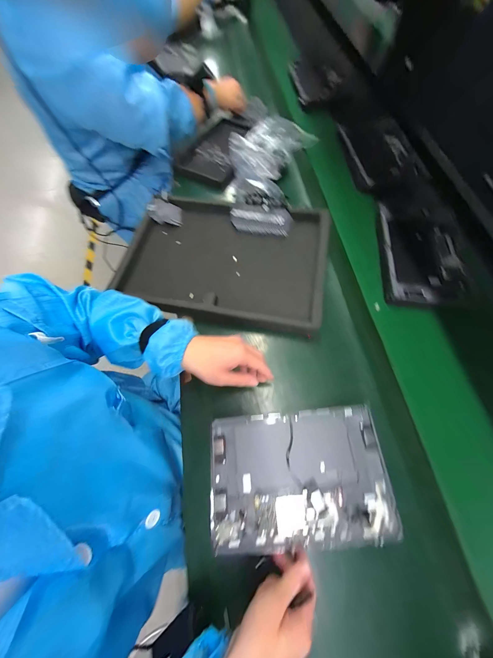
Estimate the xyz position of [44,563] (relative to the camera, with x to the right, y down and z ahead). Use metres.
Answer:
(-0.148, 0.172, 0.162)

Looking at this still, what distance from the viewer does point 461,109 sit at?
3.012ft

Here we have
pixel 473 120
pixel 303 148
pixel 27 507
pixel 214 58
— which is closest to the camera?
pixel 27 507

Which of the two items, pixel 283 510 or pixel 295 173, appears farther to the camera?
pixel 295 173

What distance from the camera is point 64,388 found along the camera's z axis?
0.702ft

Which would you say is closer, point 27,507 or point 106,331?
point 27,507

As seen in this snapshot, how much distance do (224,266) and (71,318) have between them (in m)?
0.343

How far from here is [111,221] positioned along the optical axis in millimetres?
827

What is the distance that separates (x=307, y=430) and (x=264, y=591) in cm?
19.1

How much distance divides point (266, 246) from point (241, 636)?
0.614 m

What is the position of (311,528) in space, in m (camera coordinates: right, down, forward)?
(0.089, 0.276, 0.304)

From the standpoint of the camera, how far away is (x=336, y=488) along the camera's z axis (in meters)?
0.318

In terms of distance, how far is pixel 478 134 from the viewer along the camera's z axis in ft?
3.146

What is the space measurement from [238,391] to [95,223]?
0.933 meters

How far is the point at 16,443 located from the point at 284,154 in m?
0.744

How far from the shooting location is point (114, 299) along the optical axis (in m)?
0.321

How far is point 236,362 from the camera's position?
0.305 meters

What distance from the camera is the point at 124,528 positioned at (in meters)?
0.255

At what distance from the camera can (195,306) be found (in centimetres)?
42.6

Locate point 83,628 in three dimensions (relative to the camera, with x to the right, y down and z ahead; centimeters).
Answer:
(-15.1, 27.7, 20.4)

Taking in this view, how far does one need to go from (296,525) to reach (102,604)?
0.765ft

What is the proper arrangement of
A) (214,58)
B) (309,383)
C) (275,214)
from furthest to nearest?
1. (214,58)
2. (275,214)
3. (309,383)

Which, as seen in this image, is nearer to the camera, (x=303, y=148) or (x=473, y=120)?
(x=303, y=148)
